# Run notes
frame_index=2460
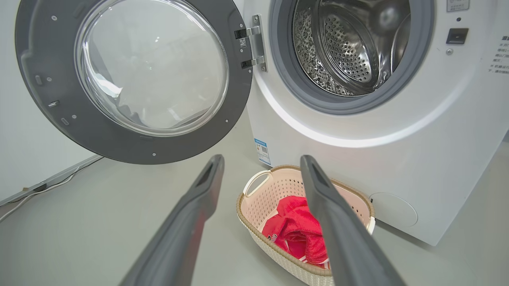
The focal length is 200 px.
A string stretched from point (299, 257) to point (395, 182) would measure 0.277 meters.
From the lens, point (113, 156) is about 0.430 meters away.
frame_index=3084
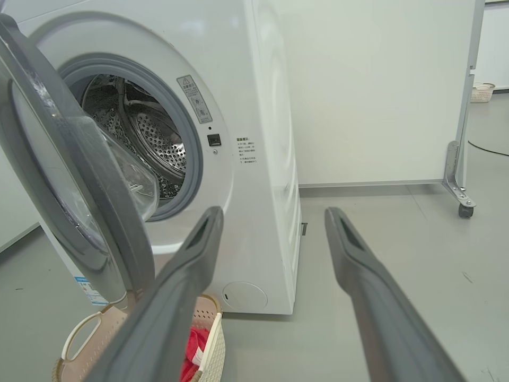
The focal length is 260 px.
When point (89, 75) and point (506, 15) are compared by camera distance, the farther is point (506, 15).
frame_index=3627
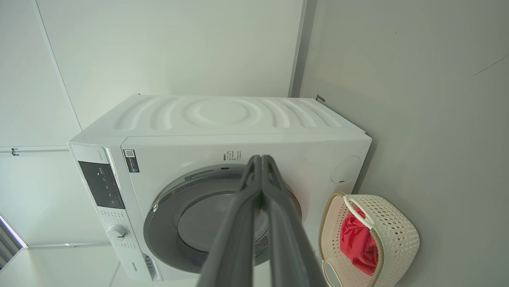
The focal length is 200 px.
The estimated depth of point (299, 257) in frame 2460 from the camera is 0.465 meters.
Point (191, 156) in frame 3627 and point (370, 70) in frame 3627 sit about 0.508 meters from each other.
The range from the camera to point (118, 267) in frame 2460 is 0.556 meters.
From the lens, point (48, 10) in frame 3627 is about 0.708 meters away.
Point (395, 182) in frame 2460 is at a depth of 0.416 meters.
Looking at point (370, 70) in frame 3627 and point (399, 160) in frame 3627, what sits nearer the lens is point (399, 160) in frame 3627.
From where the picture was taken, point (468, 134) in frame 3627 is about 0.295 meters away.
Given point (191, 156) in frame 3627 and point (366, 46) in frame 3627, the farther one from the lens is point (366, 46) in frame 3627.
